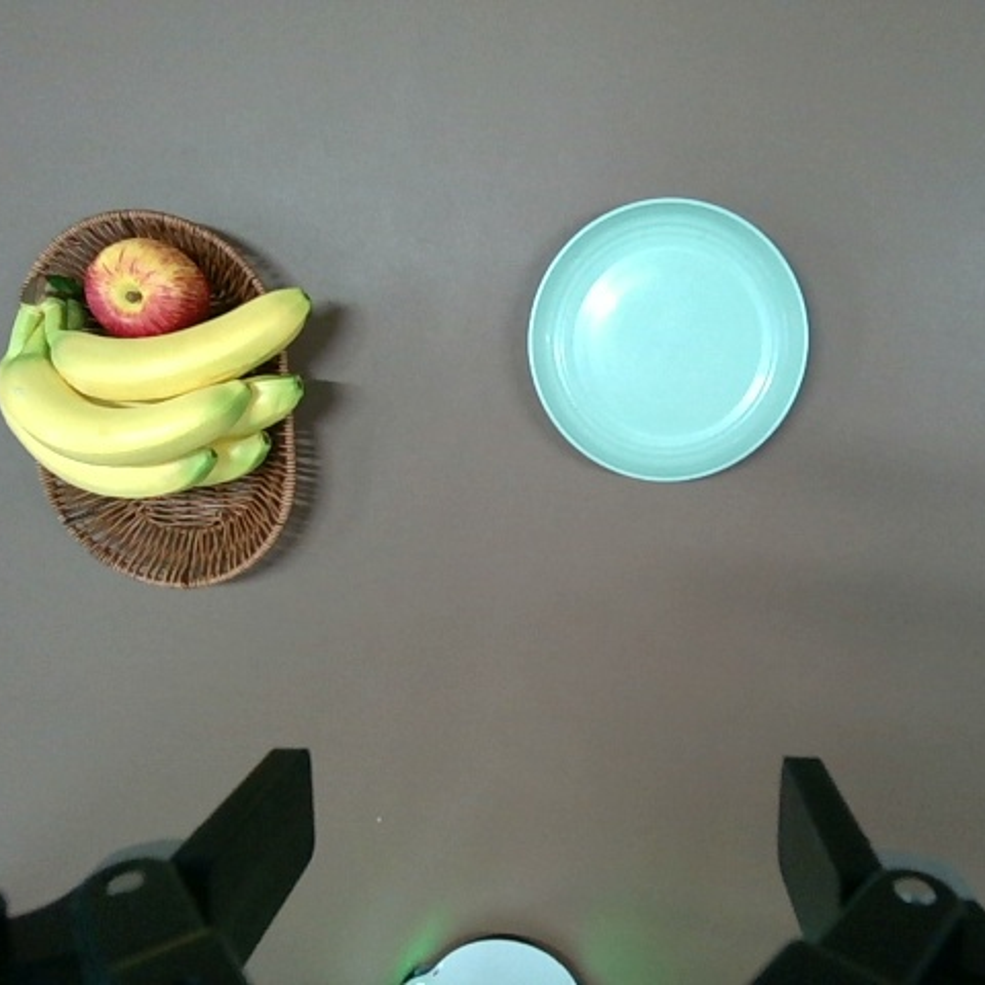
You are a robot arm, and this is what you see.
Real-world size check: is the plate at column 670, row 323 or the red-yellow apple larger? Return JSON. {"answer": "plate"}
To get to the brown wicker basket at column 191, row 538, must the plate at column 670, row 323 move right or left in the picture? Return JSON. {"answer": "left"}
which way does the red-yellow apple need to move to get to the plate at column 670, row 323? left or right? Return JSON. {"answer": "right"}
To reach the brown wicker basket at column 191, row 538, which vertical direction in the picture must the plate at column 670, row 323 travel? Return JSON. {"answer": "down"}
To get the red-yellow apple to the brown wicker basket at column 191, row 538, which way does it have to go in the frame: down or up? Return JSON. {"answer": "down"}
